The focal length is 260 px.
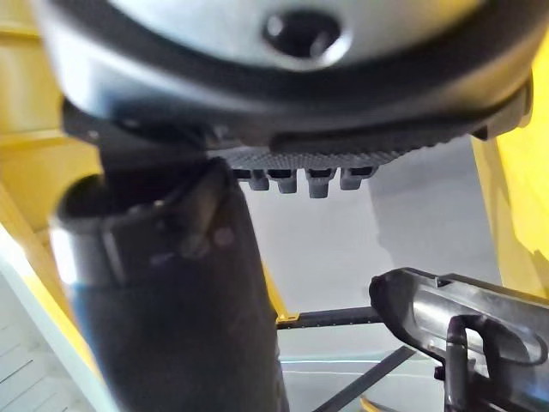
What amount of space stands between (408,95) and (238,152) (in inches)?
1.59

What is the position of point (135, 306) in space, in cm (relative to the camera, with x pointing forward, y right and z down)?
(4.9, -2.7, 1.8)

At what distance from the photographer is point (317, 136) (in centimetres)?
6.1

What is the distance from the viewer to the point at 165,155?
0.057 m

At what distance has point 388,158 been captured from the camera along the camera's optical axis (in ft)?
0.246

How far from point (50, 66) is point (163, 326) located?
0.282 m

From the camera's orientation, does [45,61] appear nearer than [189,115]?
No

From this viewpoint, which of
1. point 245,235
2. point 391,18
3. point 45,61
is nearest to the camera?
point 391,18

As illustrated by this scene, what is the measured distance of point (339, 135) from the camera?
60 millimetres

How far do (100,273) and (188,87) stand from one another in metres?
0.038

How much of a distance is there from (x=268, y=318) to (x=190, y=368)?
0.023 m

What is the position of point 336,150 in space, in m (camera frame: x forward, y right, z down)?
(0.066, 0.015, -0.015)

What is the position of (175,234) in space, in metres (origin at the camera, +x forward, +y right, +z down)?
(0.049, -0.020, 0.004)

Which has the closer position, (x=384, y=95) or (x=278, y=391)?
(x=384, y=95)

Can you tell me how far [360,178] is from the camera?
116 mm

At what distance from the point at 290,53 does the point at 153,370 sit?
0.227ft

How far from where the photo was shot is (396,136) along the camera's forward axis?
0.200 feet

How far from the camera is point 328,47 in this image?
4.9 cm

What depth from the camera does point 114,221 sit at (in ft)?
0.146

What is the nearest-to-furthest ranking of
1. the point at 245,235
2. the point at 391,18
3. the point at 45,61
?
the point at 391,18
the point at 245,235
the point at 45,61

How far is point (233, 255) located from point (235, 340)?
0.064 feet

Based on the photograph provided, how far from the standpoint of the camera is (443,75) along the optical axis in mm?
51
